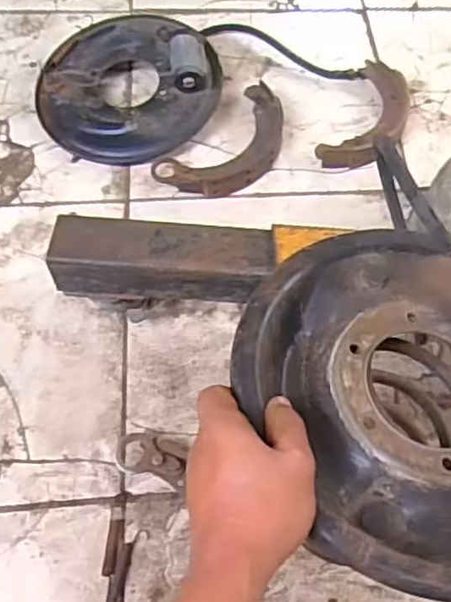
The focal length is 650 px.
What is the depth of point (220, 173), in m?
0.93
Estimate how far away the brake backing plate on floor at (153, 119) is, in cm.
96.6
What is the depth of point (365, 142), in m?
0.97
